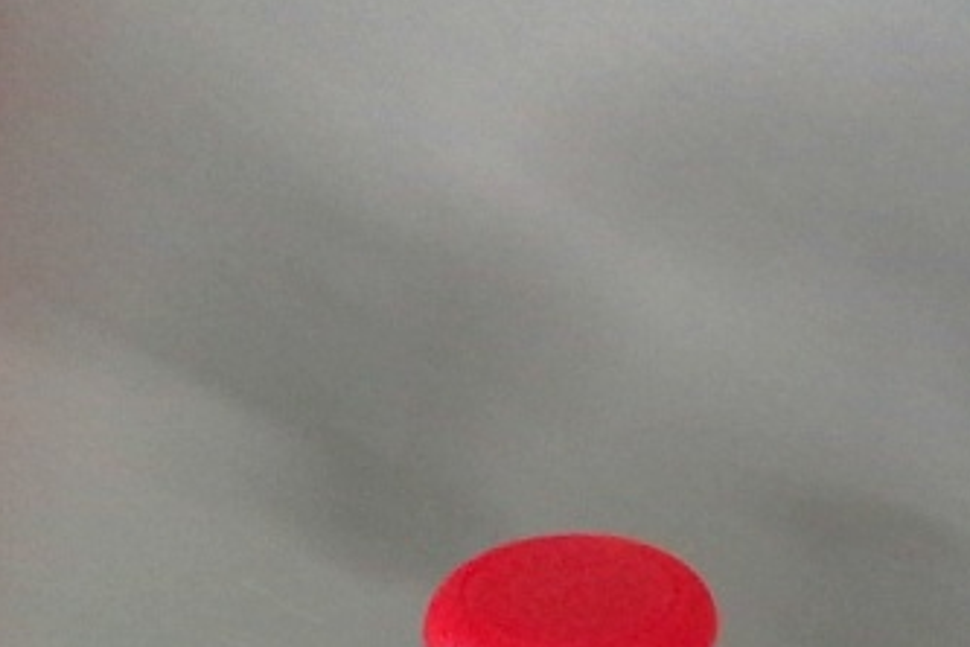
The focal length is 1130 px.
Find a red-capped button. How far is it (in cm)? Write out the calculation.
Location: (572, 622)
Edge pixels: (423, 629), (718, 629)
Span in pixels = 718 - 423 = 295 px
Physical span ≈ 3.8 cm
Distance from the camera = focal length * physical span / span in pixels = 1130 * 3.8 / 295 = 14.6 cm
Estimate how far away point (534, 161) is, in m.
0.22
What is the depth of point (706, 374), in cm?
23.5
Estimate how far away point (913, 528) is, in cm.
24.2
